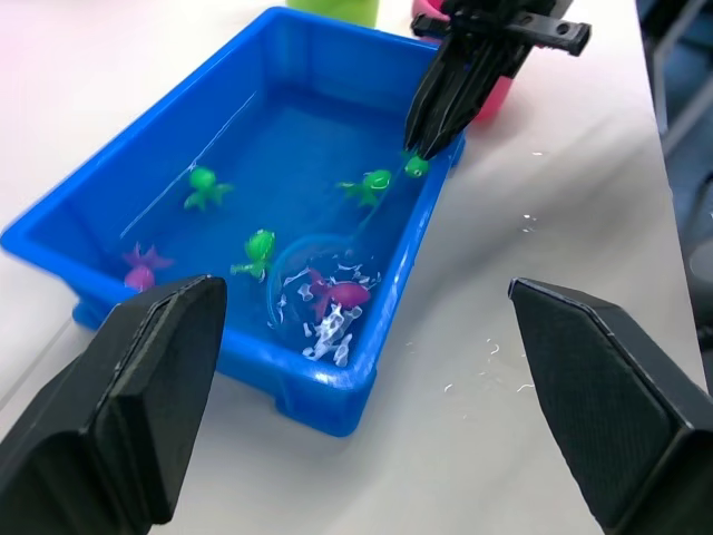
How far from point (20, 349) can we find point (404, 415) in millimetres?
230

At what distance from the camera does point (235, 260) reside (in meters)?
0.29

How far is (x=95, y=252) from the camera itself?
266mm

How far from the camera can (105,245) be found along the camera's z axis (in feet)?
0.89

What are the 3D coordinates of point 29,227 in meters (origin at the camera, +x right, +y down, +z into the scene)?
(-0.163, -0.018, 0.221)

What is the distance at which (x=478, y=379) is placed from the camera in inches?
10.31

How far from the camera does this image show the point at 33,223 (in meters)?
0.22

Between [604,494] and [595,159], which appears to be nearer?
[604,494]

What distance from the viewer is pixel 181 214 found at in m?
0.32

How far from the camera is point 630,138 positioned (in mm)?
422

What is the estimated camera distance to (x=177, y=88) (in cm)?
29.3

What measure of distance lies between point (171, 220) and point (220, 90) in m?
0.11

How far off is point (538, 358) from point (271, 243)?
0.22 metres

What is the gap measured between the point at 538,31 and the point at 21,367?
1.134 ft

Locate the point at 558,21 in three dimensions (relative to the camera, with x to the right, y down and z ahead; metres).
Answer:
(0.110, -0.129, 0.229)

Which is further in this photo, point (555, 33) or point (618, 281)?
point (618, 281)

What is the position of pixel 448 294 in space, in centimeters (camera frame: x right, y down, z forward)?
(6.5, 2.0, 29.5)

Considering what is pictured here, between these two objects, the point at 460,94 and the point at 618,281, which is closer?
the point at 460,94

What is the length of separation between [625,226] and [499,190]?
4.10 inches

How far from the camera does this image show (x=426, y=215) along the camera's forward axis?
0.23 metres

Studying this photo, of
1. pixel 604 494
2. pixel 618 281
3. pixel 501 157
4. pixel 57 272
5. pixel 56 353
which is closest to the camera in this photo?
pixel 604 494

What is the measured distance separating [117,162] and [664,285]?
15.01 inches

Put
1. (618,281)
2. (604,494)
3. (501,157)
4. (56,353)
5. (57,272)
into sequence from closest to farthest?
(604,494), (57,272), (56,353), (618,281), (501,157)
